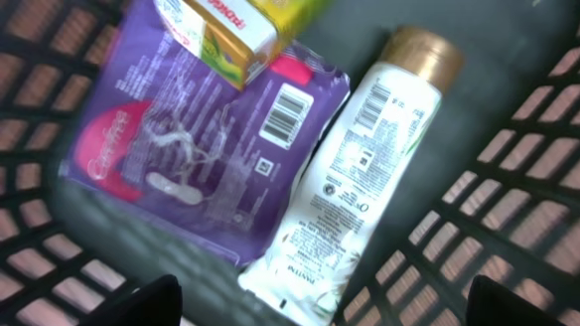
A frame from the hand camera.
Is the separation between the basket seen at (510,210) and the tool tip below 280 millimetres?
yes
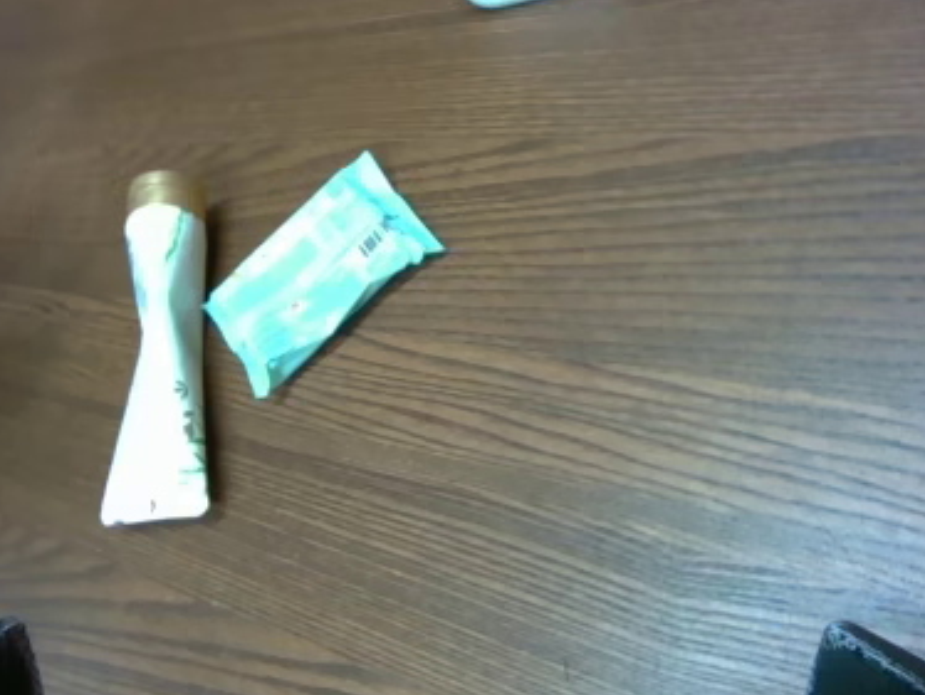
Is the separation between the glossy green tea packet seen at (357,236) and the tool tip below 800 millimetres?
yes
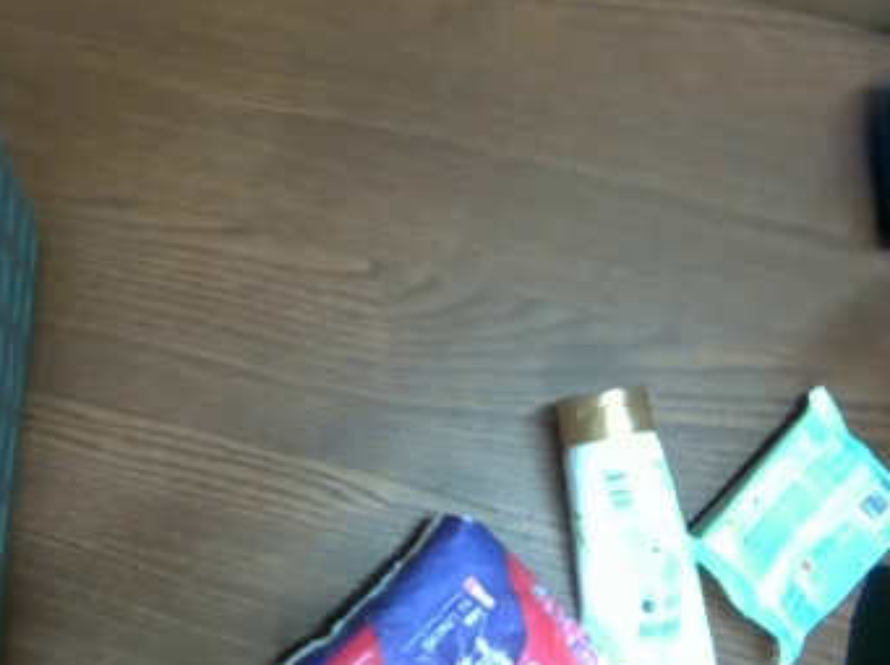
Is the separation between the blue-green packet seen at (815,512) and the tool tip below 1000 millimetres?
yes
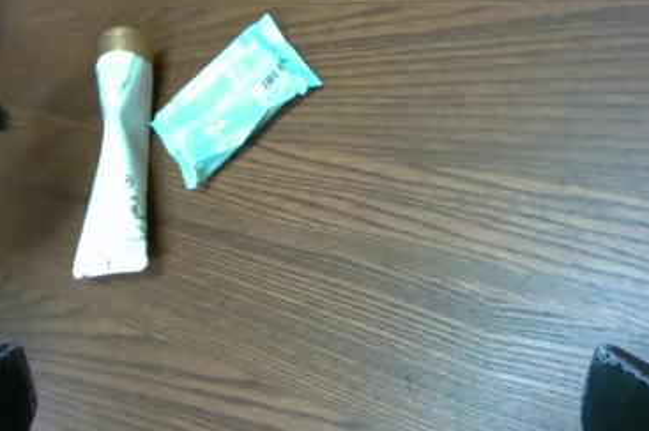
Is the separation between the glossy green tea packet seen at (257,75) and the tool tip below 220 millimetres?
no
